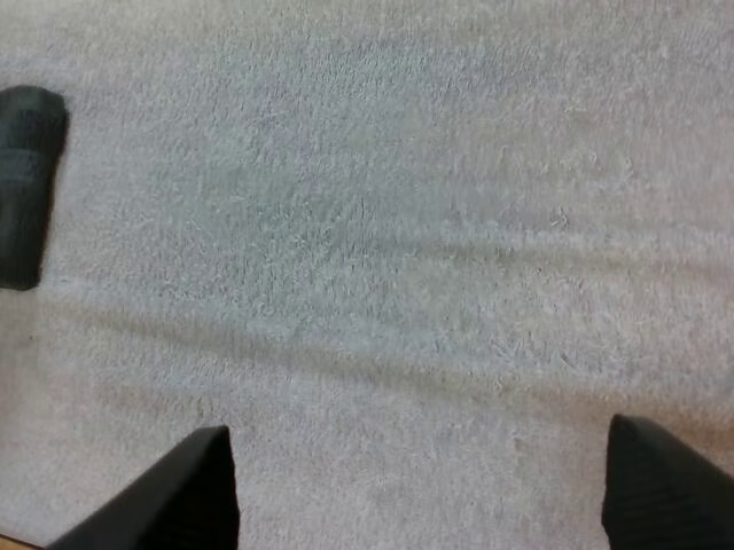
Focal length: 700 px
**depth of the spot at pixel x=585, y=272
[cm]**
36.5 centimetres

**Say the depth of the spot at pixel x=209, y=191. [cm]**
48.7 centimetres

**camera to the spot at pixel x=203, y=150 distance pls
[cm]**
50.0 centimetres

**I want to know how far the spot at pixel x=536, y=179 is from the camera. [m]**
0.389 metres

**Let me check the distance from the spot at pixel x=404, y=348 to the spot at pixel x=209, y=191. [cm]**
19.0 centimetres

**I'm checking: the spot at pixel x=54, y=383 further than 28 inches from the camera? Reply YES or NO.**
NO

